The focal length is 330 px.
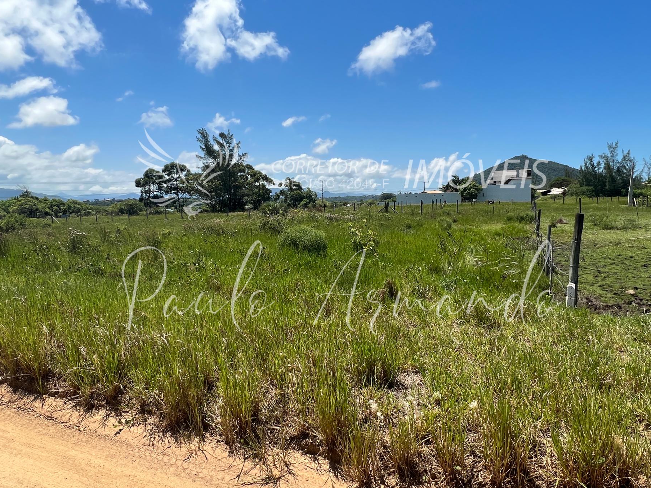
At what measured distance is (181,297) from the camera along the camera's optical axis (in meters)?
5.05

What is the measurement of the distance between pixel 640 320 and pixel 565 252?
18.5 feet

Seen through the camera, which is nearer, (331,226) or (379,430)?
(379,430)

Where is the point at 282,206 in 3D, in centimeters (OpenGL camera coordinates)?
(-324, 284, -2512)

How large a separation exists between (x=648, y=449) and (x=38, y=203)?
57.8 metres

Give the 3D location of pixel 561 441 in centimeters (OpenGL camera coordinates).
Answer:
(151, -127, -211)

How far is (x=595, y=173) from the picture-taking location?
5279cm

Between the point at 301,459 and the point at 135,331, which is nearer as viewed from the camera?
the point at 301,459

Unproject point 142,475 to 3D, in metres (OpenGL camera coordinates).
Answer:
(-1.20, -1.52, -2.16)

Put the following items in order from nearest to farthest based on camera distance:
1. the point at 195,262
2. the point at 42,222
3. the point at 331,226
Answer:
the point at 195,262, the point at 331,226, the point at 42,222

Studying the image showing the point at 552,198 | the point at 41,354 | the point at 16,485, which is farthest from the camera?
the point at 552,198

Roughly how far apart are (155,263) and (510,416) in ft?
25.5

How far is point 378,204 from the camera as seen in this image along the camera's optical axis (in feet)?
156

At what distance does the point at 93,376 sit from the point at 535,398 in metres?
3.78

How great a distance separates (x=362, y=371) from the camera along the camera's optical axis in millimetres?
3064

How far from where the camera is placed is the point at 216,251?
355 inches

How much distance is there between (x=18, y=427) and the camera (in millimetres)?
2657

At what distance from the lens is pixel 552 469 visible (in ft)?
6.63

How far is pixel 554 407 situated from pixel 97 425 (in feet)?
11.6

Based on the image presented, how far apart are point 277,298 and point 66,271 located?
16.8 feet

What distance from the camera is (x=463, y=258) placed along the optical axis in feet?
26.1

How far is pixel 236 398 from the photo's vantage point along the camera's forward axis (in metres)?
2.51

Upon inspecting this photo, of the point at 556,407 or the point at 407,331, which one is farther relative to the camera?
the point at 407,331
